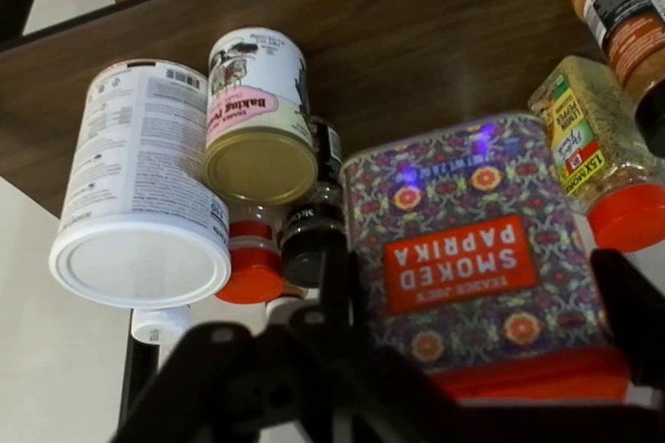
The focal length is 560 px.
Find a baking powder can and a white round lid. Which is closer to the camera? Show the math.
Baking powder can: pixel (260, 157), depth ≈ 33.4 cm
White round lid: pixel (161, 325), depth ≈ 39.7 cm
Depths: 33.4 < 39.7
Closer to the camera: baking powder can
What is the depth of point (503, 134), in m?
0.161
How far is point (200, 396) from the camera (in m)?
0.095
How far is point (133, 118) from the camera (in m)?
0.353
